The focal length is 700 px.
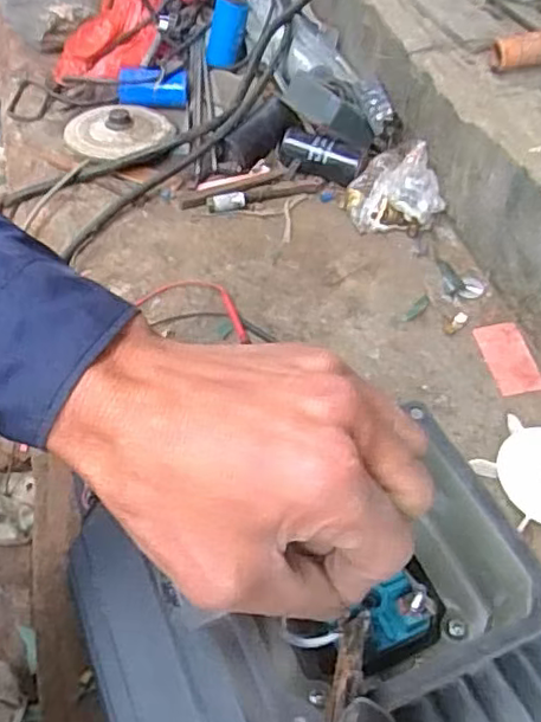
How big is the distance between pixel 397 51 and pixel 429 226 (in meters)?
0.236

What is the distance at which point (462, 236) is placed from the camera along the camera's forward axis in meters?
0.843

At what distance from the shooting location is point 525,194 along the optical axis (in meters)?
0.704

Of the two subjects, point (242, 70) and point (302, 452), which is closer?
point (302, 452)

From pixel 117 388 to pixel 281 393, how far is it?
0.176 feet

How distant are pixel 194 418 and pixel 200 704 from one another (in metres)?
0.182

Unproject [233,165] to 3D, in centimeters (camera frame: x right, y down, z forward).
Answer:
(-4.9, -26.3, 93.2)

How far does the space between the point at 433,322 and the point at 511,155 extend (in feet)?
0.631

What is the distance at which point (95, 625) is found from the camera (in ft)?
1.222

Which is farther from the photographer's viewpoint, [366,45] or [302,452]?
[366,45]

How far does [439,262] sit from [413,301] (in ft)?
0.274

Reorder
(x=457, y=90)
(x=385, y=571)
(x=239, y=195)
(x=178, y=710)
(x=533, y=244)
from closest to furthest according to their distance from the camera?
1. (x=385, y=571)
2. (x=178, y=710)
3. (x=533, y=244)
4. (x=457, y=90)
5. (x=239, y=195)

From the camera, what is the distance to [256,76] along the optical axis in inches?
40.59

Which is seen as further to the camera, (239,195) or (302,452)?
(239,195)

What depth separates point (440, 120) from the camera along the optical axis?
0.843 metres

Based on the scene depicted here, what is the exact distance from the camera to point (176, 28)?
1.092 metres

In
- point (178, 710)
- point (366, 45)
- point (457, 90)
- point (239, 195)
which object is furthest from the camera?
point (366, 45)

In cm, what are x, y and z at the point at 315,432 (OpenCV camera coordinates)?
(1.4, 2.2, 21.9)

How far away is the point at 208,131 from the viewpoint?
3.027 ft

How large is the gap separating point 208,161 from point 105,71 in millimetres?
244

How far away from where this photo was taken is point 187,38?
1.093 metres

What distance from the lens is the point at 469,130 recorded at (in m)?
0.773

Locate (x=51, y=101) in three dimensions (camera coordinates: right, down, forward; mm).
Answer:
(-333, -395, 1059)
